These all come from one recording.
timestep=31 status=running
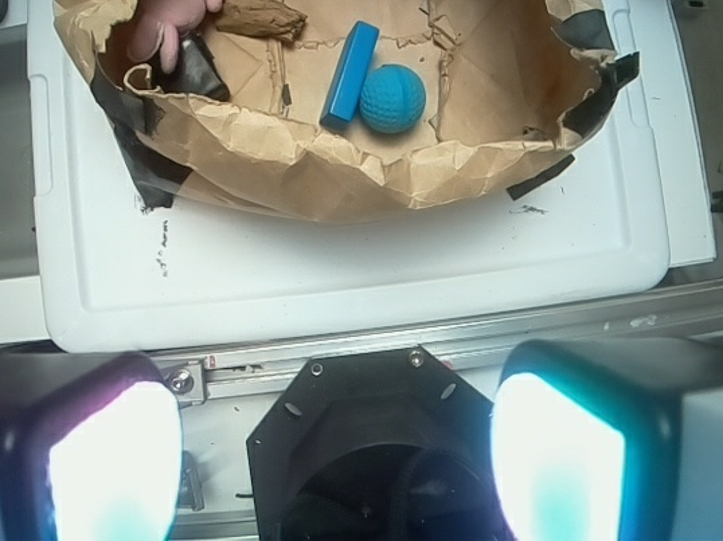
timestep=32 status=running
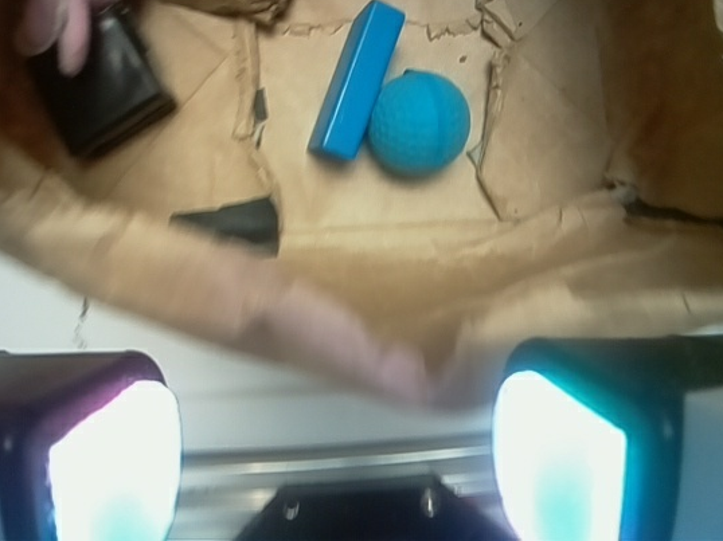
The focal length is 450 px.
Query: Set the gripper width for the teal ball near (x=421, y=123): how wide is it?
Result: 38 millimetres.
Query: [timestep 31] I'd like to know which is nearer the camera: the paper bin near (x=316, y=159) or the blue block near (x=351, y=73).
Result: The paper bin.
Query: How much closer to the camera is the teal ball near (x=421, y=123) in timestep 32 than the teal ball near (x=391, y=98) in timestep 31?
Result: 91 millimetres.
